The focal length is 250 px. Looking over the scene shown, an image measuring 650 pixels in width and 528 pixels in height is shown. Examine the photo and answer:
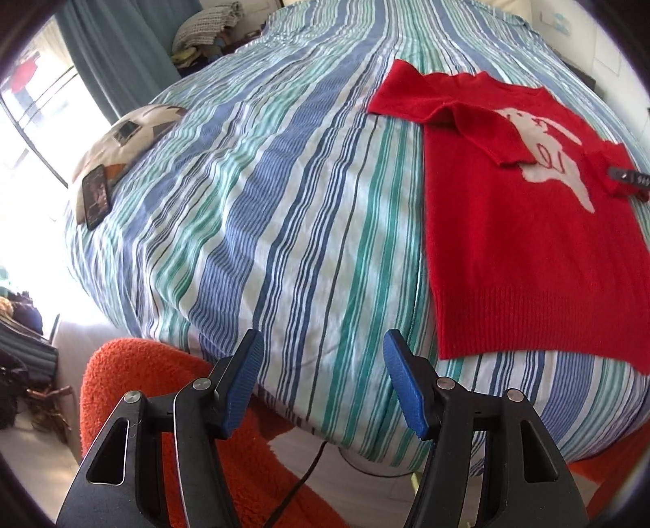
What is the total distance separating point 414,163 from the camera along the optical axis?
0.222 meters

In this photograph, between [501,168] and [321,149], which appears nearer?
[501,168]

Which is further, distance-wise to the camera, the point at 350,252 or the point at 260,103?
the point at 260,103

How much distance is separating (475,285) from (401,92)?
27.0 centimetres

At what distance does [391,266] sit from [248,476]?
0.184 meters

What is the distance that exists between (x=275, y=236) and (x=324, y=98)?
0.262m

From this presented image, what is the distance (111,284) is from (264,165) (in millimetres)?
296

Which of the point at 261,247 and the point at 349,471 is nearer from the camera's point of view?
the point at 261,247

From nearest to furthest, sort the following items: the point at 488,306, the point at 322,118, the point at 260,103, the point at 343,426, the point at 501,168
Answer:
the point at 488,306 < the point at 343,426 < the point at 501,168 < the point at 322,118 < the point at 260,103

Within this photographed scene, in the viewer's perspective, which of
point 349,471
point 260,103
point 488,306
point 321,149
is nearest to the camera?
point 488,306

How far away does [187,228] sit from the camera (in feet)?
0.817

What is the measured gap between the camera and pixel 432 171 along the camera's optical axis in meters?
0.205

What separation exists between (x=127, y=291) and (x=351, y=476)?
0.661 m

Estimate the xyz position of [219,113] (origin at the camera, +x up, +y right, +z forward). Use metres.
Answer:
(0.299, -0.196, 0.382)

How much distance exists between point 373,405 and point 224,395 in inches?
5.10

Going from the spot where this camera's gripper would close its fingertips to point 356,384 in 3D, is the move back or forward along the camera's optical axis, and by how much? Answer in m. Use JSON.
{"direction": "forward", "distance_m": 0.035}

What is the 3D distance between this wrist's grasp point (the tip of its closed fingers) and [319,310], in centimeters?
5.2

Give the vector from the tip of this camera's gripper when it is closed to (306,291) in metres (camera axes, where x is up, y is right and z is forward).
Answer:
(0.019, -0.011, 0.058)

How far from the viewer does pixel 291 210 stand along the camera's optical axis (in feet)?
0.734

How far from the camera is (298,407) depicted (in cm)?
17.7

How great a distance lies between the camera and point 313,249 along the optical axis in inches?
7.90

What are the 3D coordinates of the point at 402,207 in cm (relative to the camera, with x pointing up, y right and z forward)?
(5.2, 6.8, 19.9)

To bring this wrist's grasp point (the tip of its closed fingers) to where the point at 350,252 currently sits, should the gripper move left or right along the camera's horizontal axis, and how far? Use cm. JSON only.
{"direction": "right", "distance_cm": 2.3}

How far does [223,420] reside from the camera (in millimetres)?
60

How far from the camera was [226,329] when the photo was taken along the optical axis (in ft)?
0.646

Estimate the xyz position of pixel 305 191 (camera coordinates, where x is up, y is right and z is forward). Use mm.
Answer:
(75, -16, 231)

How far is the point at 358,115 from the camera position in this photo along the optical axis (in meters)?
0.275
